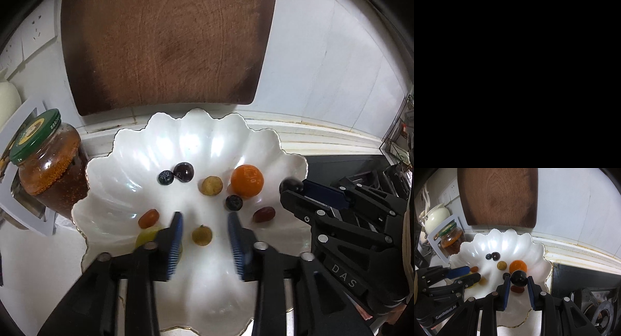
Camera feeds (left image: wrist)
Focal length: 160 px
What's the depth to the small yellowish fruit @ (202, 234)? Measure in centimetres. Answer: approx. 17.5 cm
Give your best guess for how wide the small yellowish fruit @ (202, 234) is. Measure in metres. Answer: approx. 0.024 m
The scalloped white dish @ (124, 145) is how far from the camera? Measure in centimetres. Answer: approx. 19.2 cm
